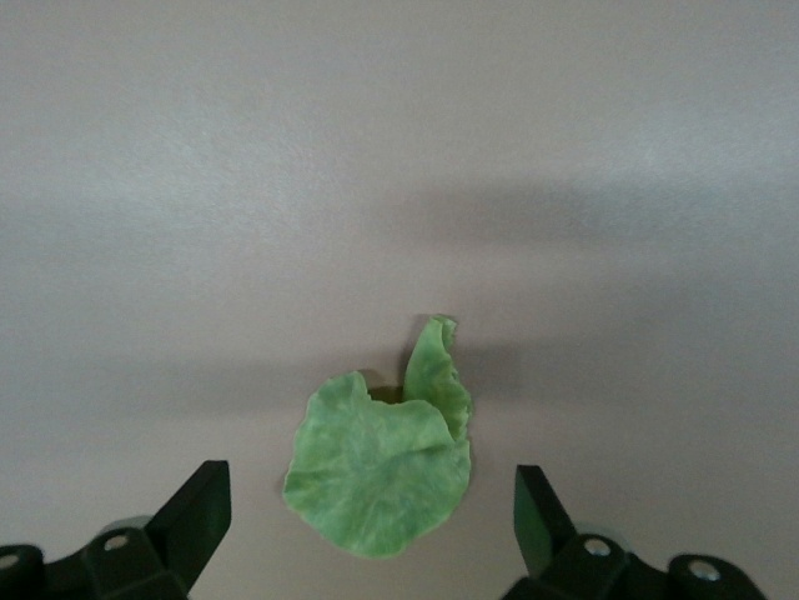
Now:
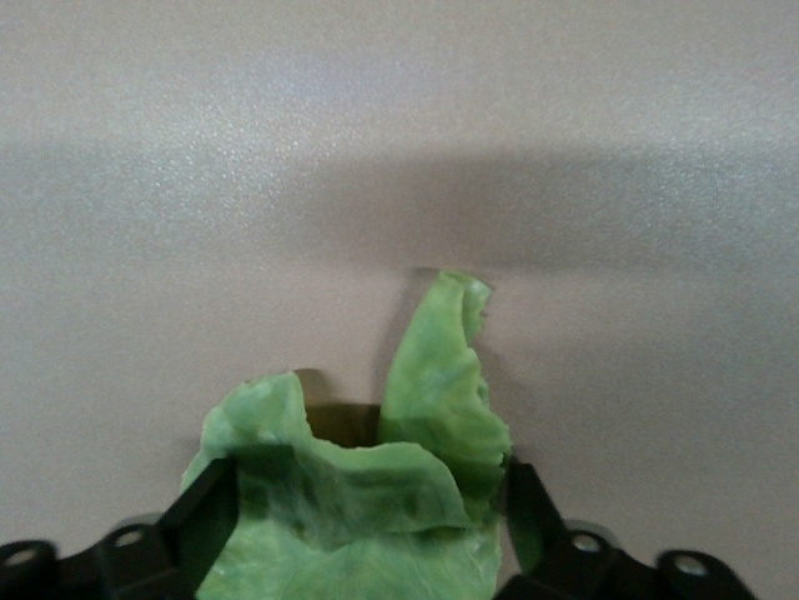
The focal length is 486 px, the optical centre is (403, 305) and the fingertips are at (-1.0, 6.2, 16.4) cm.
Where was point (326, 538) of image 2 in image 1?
[376, 459]
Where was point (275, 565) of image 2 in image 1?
[348, 479]
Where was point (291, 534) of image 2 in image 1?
[356, 459]
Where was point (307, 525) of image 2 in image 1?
[366, 453]
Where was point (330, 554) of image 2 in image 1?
[378, 469]
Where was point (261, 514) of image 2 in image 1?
[339, 451]
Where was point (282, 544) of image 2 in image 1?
[352, 466]
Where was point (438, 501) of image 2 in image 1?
[436, 431]
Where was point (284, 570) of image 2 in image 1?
[353, 481]
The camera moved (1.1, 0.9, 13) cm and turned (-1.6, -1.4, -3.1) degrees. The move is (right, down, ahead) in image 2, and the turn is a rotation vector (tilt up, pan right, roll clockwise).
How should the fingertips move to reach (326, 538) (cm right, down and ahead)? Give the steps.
In image 1: (376, 459)
Lens distortion: small
Without the rotation = (376, 459) rotated by (1.6, 1.4, 3.1) degrees = (380, 443)
Parallax in y = 443 - 538 = -95 px
Pixels from centre = 443 - 305 = 138 px
Depth = (focal length * move down - pixels from centre * move ahead) / parallax = (486 * 0.9 - 138 * 13) / (-95) = (437.4 - 1794) / (-95) = -1356.6 / (-95) = 14.3 cm
Right of the camera = (x - centre x) * depth / focal length = (326 - 403) * 14.3 / 486 = -2.3 cm
Down from the camera = (y - centre y) * depth / focal length = (538 - 305) * 14.3 / 486 = 6.9 cm
Offset = (right, down, depth) - fingertips = (-2.3, 6.9, 14.3) - (-1.0, 6.2, 16.4) = (-1.3, 0.7, -2.1) cm
Between the fingers? yes
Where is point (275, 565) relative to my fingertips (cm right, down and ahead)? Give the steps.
In image 1: (348, 479)
Lens distortion: small
Without the rotation = (348, 479) rotated by (1.6, 1.4, 3.1) degrees = (352, 461)
Parallax in y = 461 - 565 = -104 px
Pixels from centre = 461 - 305 = 156 px
Depth = (focal length * move down - pixels from centre * move ahead) / parallax = (486 * 0.9 - 156 * 13) / (-104) = (437.4 - 2028) / (-104) = -1590.6 / (-104) = 15.3 cm
Right of the camera = (x - centre x) * depth / focal length = (275 - 403) * 15.3 / 486 = -4.0 cm
Down from the camera = (y - centre y) * depth / focal length = (565 - 305) * 15.3 / 486 = 8.2 cm
Offset = (right, down, depth) - fingertips = (-4.0, 8.2, 15.3) - (-1.0, 6.2, 16.4) = (-3.0, 2.0, -1.1) cm
Between the fingers? no
